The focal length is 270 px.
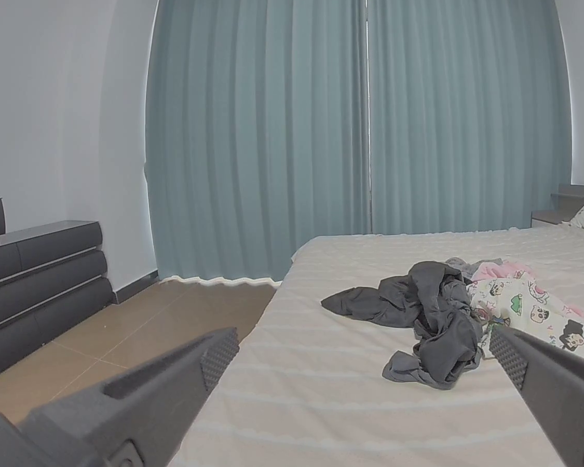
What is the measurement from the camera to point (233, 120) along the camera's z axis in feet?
5.824

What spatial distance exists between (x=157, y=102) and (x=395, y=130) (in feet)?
5.782

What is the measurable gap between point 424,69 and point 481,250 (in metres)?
1.256

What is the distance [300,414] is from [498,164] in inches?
74.53

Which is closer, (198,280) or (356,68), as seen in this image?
(356,68)

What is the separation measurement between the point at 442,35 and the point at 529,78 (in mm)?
761

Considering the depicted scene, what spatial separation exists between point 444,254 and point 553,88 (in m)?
1.751

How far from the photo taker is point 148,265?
2096 millimetres

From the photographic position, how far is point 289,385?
1.500 ft

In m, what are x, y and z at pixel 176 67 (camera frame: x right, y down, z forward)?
(-0.930, -1.187, 1.777)

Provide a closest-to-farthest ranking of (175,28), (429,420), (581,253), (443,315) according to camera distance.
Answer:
(429,420) → (443,315) → (581,253) → (175,28)

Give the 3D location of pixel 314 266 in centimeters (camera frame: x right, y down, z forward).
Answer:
(8.7, 13.0, 106.4)

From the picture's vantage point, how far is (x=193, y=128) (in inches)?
72.74

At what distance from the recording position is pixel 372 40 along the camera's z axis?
1449mm

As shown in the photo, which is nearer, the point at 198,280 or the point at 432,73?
the point at 432,73

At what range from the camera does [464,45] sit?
1.306m

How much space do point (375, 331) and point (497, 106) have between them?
179.1 cm

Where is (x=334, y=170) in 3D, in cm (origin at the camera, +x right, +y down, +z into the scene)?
(26.4, -40.7, 169.4)

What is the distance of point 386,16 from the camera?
138.6 cm

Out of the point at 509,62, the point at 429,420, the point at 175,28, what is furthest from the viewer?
the point at 175,28

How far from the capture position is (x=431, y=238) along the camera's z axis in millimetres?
1280

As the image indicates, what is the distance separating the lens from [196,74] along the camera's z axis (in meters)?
1.756

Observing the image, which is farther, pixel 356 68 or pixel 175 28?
pixel 175 28
